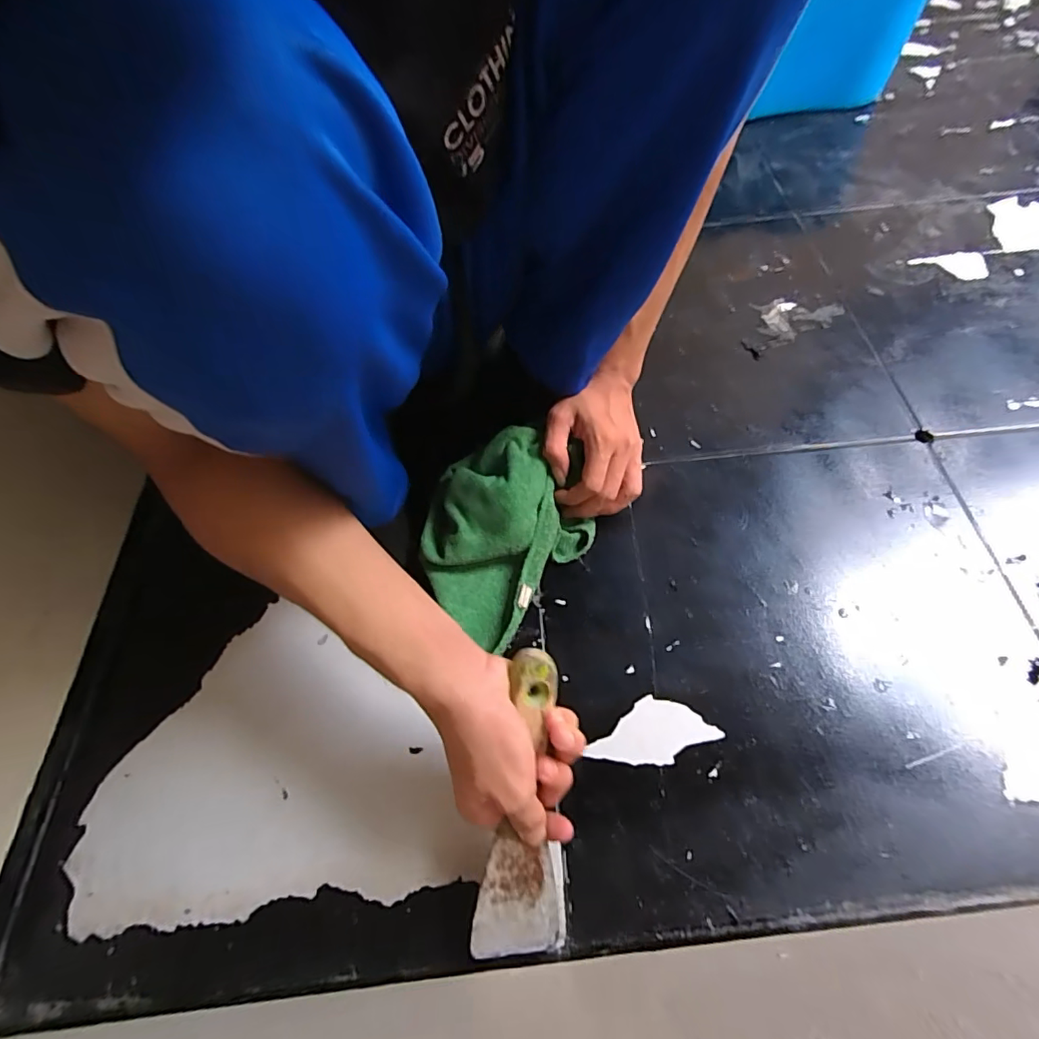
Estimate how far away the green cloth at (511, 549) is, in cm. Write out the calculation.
Edges: (548, 468), (438, 604)
Actual span across the view ≈ 16.4 cm
Apparent span = √((548 − 438)² + (604 − 468)²) = 175 px
Focal length ≈ 520 px
Distance = focal length × actual span / apparent span = 520 × 16.4 / 175 = 48.7 cm
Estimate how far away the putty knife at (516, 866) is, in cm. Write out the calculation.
Edges: (520, 649), (518, 955)
Actual span across the view ≈ 20.3 cm
Apparent span = √((520 − 518)² + (955 − 649)²) = 306 px
Distance = focal length × actual span / apparent span = 520 × 20.3 / 306 = 34.5 cm
